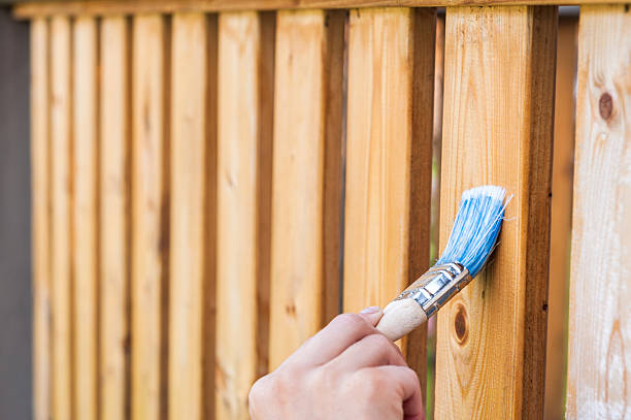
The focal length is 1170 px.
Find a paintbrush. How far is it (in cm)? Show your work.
Location: (451, 262)
Opposite edges: (391, 338), (504, 190)
Size in the image = sqrt((504 - 391)^2 + (338 - 190)^2) = 186 px
Real size: about 9.9 cm
Depth = focal length * real size / size in the image = 1170 * 9.9 / 186 = 62.3 cm
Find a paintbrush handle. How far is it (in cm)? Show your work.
Location: (422, 299)
Opposite edges: (382, 332), (464, 267)
Size in the image = sqrt((464 - 382)^2 + (332 - 267)^2) = 105 px
Real size: about 5.4 cm
Depth = focal length * real size / size in the image = 1170 * 5.4 / 105 = 60.2 cm
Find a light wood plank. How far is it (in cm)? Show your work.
Location: (388, 160)
Opposite edges: (391, 8), (422, 383)
Size in the image = sqrt((422 - 391)^2 + (383 - 8)^2) = 376 px
Real size: about 22.6 cm
Depth = focal length * real size / size in the image = 1170 * 22.6 / 376 = 70.3 cm
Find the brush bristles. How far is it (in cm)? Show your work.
Location: (475, 228)
Opposite edges: (461, 263), (493, 186)
Size in the image = sqrt((493 - 461)^2 + (263 - 186)^2) = 83 px
Real size: about 4.5 cm
Depth = focal length * real size / size in the image = 1170 * 4.5 / 83 = 63.4 cm
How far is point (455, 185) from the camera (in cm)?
65.7
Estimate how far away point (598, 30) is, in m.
0.593
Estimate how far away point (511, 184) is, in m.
0.625
